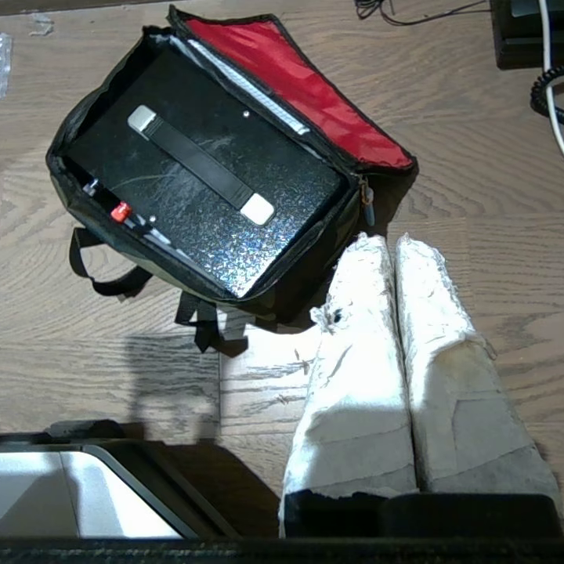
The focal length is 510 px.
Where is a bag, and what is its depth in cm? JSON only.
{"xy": [283, 294], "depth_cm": 54.7}
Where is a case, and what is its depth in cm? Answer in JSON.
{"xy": [283, 180], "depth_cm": 53.4}
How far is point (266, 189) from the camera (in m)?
0.533
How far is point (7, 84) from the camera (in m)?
0.745
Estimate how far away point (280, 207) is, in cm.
52.8
